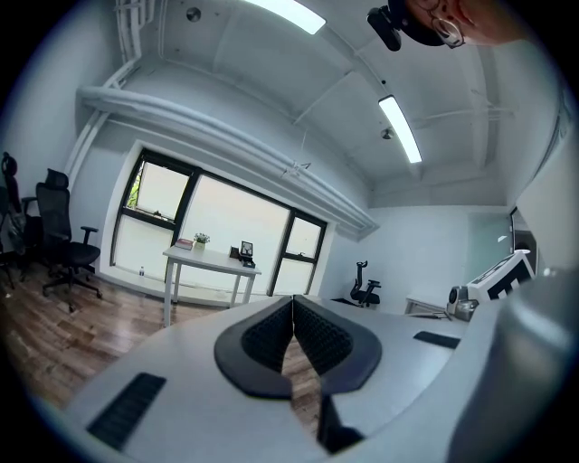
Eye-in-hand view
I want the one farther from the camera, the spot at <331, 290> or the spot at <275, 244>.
spot at <331, 290>

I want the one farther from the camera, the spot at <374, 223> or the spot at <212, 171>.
spot at <374, 223>

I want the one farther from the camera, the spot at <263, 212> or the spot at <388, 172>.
spot at <388, 172>

